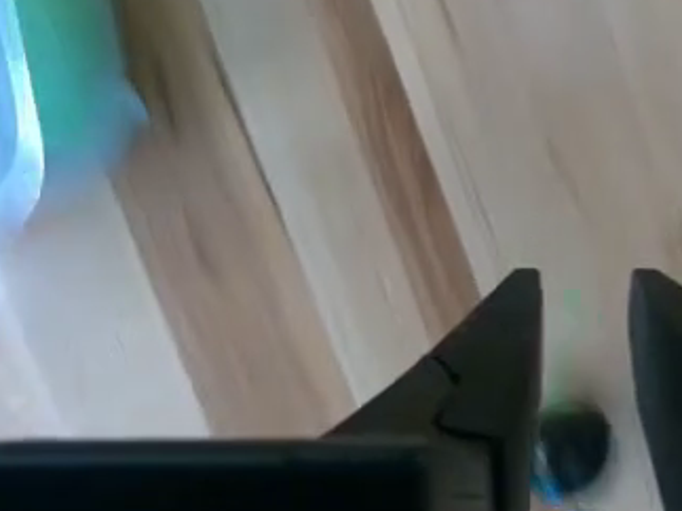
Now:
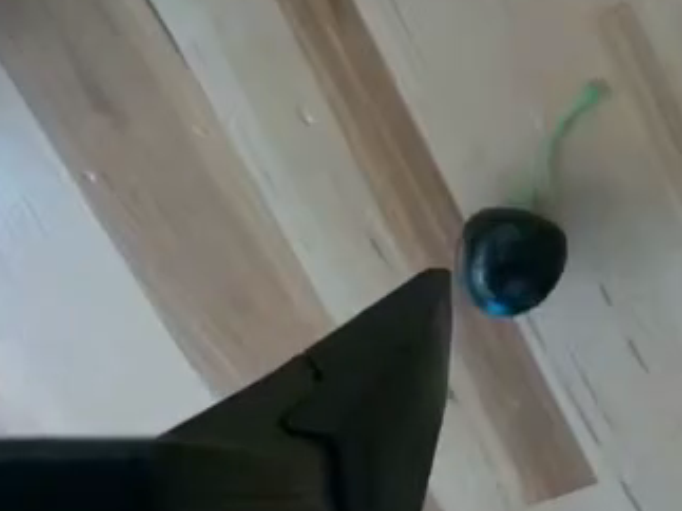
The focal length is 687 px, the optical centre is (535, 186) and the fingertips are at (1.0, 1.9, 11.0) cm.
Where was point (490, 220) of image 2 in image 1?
[549, 415]
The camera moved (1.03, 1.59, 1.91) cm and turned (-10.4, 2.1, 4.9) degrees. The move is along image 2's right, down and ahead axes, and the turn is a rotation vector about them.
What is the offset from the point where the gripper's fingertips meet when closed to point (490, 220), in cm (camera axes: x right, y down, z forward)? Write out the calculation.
In image 1: (549, 415)
Lens distortion: small
Corrected for the turn = (549, 415) rotated by (10.4, -2.1, -4.9) degrees = (537, 282)
Disparity in y = 282 − 220 = 62 px
Pixels from centre = 282 − 186 = 96 px
Depth = (focal length × move down − pixels from centre × move ahead) / disparity = (687 × 1.59 − 96 × 1.91) / 62 = (1092.33 − 183.36) / 62 = 908.97 / 62 = 14.7 cm
Right of the camera = (x − centre x) × depth / focal length = (490 − 535) × 14.7 / 687 = -1.0 cm
Down from the camera = (y − centre y) × depth / focal length = (220 − 186) × 14.7 / 687 = 0.7 cm
Offset = (right, down, depth) − fingertips = (-1.0, 0.7, 14.7) − (1.0, 1.9, 11.0) = (-2.0, -1.2, 3.7) cm
If I closed now, would that point be between the fingertips? no
